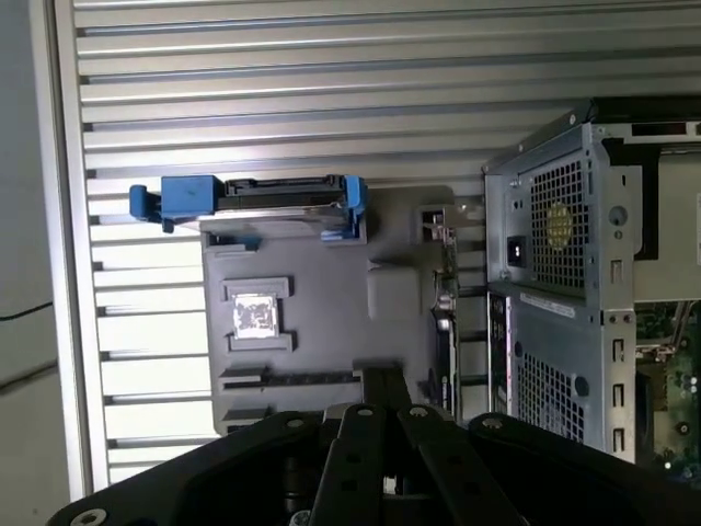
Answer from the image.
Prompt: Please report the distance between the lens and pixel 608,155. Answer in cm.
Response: 20.4 centimeters.

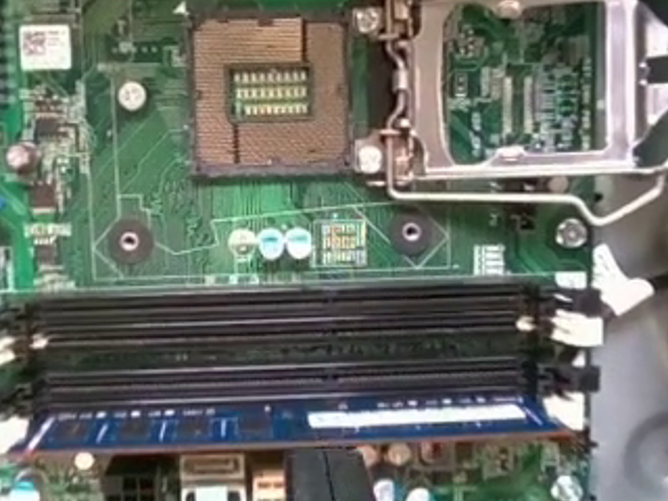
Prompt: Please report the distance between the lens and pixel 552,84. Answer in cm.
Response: 22.3 centimeters.

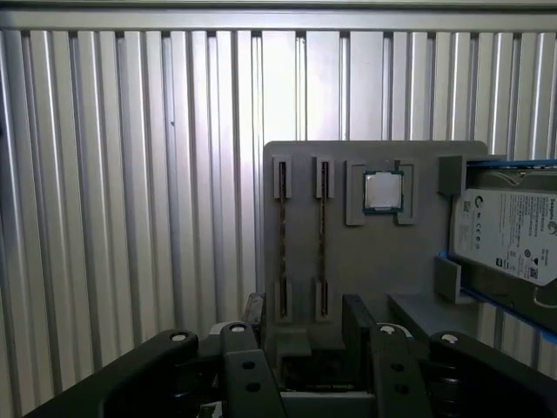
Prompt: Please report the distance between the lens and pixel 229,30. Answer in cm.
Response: 29.7 centimeters.

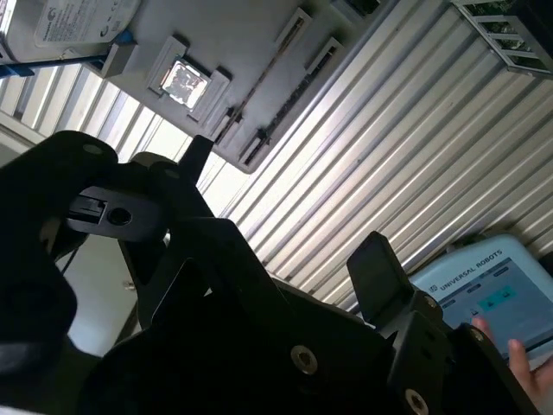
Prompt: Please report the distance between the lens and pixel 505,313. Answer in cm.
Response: 42.4 centimeters.

